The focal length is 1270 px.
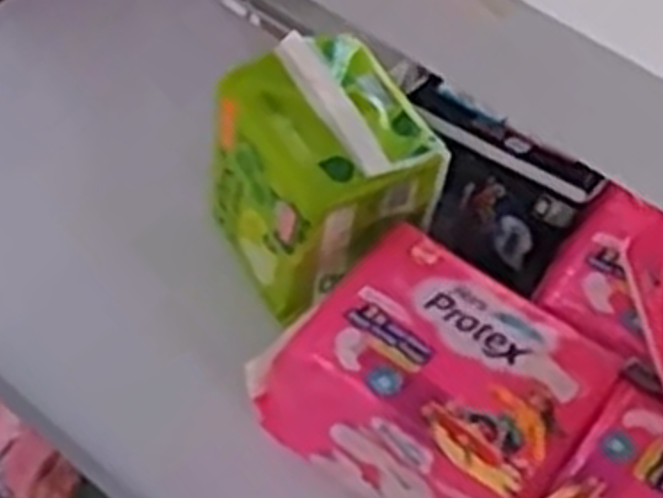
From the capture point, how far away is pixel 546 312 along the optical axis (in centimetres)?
60.9

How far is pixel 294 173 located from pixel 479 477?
0.541ft

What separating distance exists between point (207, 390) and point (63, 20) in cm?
26.1

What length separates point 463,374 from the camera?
1.911 ft

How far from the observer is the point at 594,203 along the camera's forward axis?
0.653 meters

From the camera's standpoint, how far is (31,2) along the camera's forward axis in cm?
80.8

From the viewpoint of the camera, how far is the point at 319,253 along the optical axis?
0.641 meters

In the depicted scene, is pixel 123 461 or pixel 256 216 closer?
pixel 256 216

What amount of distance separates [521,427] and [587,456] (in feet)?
0.098

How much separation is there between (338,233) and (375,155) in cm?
4.5

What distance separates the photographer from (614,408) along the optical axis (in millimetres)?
583

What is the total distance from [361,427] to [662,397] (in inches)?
5.34

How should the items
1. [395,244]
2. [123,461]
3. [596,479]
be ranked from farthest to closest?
[123,461], [395,244], [596,479]

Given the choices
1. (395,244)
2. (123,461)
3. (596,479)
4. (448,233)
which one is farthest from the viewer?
(123,461)

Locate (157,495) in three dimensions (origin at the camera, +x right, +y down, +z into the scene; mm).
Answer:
(-107, 150, 781)

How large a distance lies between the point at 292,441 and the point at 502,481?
113mm

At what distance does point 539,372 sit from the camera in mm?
585

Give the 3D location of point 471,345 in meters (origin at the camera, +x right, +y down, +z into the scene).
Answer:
(0.064, 0.044, 0.597)

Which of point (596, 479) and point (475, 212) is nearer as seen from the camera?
point (596, 479)

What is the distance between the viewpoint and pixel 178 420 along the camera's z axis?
0.788 metres

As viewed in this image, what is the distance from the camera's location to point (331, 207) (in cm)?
60.7

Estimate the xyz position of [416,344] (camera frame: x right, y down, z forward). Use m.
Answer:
(0.038, 0.043, 0.593)

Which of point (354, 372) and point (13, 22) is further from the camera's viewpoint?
point (13, 22)
